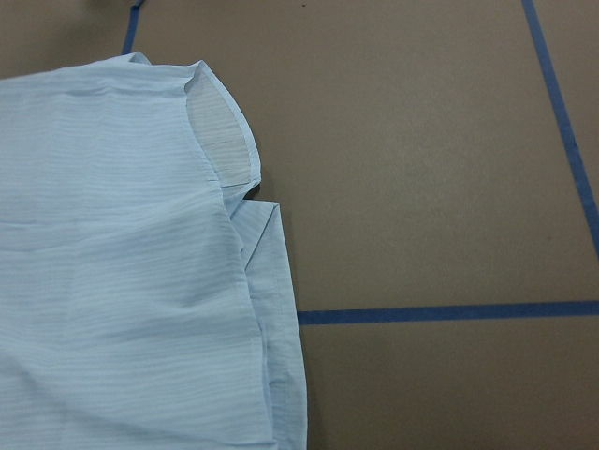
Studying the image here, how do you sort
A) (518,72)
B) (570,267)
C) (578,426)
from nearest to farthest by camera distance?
(578,426) → (570,267) → (518,72)

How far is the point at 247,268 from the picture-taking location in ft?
1.083

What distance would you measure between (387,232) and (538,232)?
10.9 cm

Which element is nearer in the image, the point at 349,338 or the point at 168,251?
the point at 349,338

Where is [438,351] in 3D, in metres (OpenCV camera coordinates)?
(0.092, 0.086, 0.290)

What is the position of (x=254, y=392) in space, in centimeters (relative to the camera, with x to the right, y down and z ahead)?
(-3.1, 11.3, 29.0)

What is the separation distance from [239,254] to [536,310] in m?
0.215

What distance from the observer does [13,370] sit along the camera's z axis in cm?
31.6

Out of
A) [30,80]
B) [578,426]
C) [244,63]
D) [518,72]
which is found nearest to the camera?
[578,426]

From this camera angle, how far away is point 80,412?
0.980ft

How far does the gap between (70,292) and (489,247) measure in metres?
0.322

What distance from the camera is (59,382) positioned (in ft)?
1.009

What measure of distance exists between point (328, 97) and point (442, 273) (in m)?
0.188

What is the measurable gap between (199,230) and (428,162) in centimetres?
19.4

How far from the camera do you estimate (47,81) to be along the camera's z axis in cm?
44.8

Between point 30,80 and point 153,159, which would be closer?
point 153,159

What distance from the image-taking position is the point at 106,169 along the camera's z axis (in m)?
0.392

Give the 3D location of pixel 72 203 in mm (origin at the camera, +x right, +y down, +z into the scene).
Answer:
(-201, -17, 381)

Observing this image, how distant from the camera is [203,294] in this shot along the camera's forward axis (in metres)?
0.325

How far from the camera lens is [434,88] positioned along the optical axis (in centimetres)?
38.3

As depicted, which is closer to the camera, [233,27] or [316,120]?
[316,120]

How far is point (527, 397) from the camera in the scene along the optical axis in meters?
0.272

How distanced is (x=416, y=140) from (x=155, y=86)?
256 millimetres
